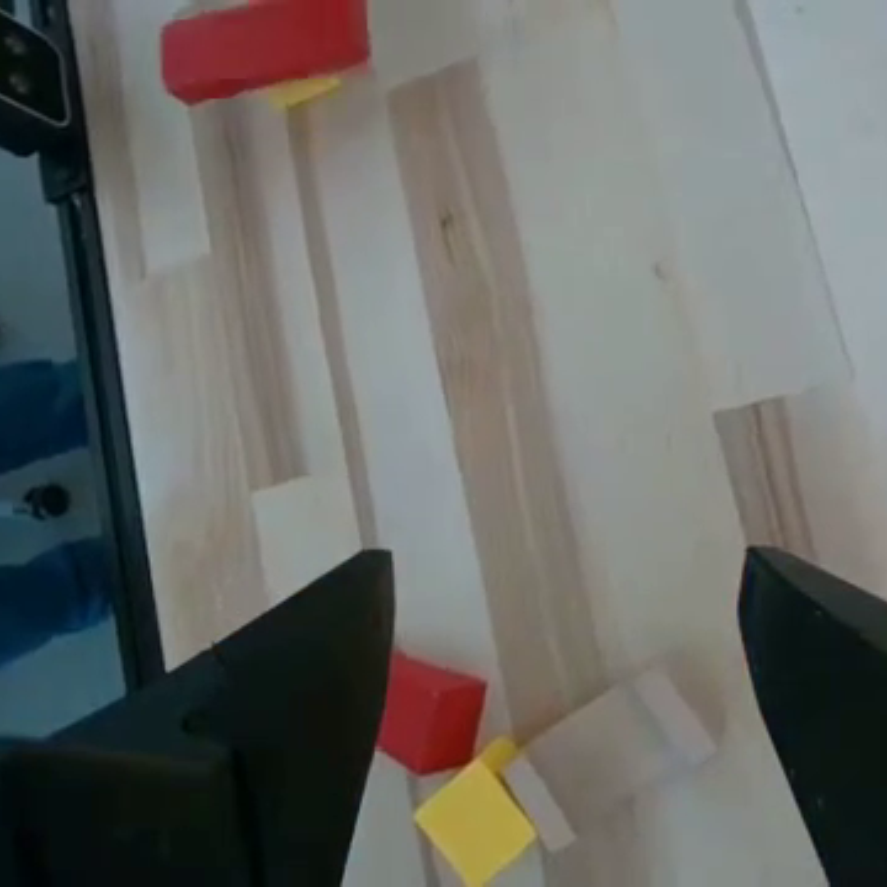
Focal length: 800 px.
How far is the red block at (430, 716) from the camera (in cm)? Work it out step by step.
Physical size ≈ 3.6 cm
Endpoints: (419, 775), (440, 668)
Size in the image = √((440 - 419)² + (775 - 668)²) = 109 px
Distance = focal length · physical size / size in the image = 800 · 3.6 / 109 = 26.4 cm
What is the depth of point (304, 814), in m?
0.073
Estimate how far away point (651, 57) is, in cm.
27.8
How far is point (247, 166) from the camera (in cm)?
33.0
